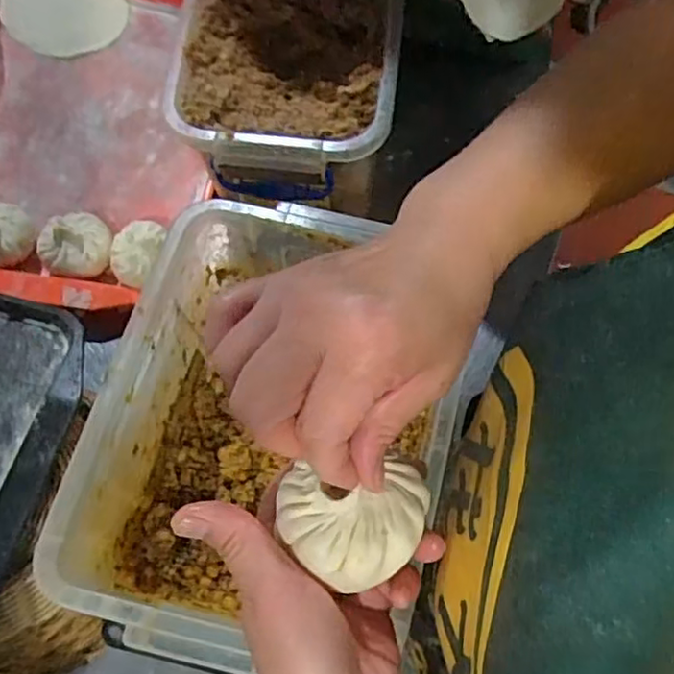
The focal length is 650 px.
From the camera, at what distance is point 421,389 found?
0.266 m

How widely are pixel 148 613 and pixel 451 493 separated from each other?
0.641 ft

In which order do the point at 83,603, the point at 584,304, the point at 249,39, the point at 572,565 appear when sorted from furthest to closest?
the point at 249,39, the point at 83,603, the point at 584,304, the point at 572,565

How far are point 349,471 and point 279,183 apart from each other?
355 mm

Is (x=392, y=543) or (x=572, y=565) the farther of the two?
(x=392, y=543)

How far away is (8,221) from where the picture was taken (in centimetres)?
63.3

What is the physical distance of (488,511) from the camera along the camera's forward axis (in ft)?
0.794

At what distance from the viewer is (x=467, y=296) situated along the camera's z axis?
0.895 feet

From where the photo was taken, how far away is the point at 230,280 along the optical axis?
1.800 ft

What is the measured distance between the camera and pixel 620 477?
192 millimetres

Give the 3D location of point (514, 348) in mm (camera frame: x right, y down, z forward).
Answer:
(74, 5, 264)

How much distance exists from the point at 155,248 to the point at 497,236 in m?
0.402

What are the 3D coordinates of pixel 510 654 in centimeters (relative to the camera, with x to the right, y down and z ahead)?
(5.6, 10.2, 19.6)

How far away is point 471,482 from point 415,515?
30mm

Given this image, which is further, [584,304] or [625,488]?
[584,304]

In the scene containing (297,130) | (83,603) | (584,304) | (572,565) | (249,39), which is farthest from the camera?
(249,39)

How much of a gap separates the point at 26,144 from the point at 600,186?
59.0cm

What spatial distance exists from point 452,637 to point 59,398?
1.053 ft

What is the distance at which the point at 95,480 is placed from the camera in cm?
41.6

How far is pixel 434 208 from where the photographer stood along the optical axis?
0.290 m

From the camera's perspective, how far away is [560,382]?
9.12 inches

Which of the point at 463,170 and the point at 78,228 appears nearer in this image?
the point at 463,170

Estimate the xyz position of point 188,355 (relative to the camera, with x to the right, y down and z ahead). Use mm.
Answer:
(-114, 16, 515)
